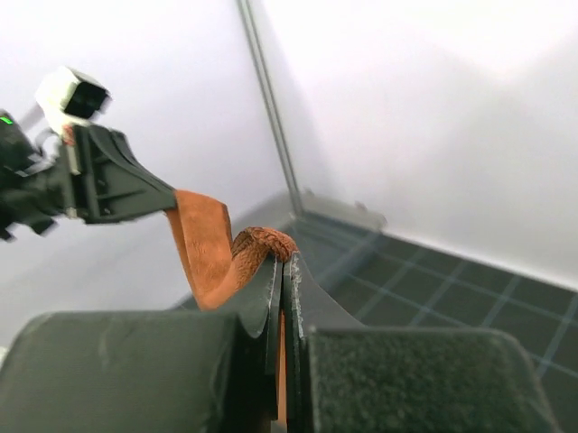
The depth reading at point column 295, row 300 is 3.6 inches.
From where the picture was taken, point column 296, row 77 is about 37.4 inches away.
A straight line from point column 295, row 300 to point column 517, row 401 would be 2.5 inches long.
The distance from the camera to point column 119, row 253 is 34.5 inches.
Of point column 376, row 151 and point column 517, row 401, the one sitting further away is point column 376, row 151.
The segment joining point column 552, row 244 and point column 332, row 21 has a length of 26.0 inches.
